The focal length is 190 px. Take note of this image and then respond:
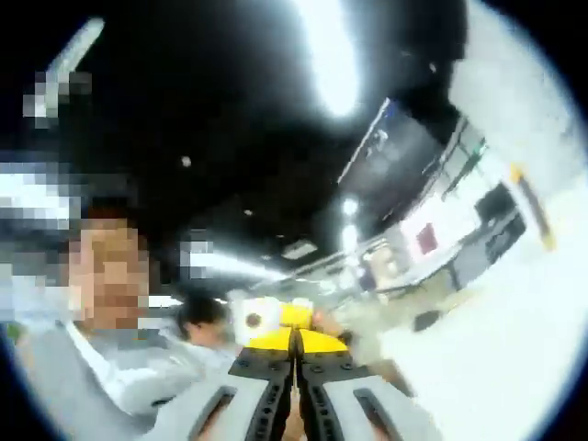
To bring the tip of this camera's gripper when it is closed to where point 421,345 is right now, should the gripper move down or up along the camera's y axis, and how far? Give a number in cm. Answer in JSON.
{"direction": "down", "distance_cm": 18.1}

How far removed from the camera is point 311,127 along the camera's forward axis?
200.3 centimetres

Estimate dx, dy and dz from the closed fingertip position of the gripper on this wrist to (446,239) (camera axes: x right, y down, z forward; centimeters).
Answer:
(57.3, -4.9, 46.5)

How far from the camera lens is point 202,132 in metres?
1.568

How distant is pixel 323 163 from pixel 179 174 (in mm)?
1927

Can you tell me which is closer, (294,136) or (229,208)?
(294,136)

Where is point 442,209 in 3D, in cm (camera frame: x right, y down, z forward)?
(56.7, -10.8, 59.2)

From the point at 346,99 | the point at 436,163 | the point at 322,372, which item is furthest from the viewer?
the point at 346,99

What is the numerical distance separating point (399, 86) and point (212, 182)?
2.721 m

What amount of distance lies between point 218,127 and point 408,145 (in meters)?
1.731

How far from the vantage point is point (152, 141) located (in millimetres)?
1337

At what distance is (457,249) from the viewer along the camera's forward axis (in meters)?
0.500

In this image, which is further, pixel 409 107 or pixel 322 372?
pixel 409 107

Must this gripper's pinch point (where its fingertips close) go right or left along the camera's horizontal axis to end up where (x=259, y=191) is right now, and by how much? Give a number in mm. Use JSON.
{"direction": "left", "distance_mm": 539}

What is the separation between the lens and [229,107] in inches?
57.41

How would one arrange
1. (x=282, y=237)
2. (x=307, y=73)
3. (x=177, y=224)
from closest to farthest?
(x=307, y=73) < (x=177, y=224) < (x=282, y=237)

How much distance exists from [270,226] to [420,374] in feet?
11.509

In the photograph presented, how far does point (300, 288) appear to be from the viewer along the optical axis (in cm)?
530.5

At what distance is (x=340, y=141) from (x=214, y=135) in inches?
62.43

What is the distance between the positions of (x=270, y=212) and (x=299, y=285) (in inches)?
109.77

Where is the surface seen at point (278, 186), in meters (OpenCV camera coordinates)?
(-0.253, -0.740, 2.759)

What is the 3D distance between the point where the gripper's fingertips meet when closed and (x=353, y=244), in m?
4.849

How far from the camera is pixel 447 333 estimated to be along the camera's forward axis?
0.926 feet

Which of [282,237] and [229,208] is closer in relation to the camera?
[229,208]

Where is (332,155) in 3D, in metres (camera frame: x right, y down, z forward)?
(0.502, -1.148, 2.515)

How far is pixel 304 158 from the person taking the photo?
243.4cm

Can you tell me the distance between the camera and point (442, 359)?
0.685ft
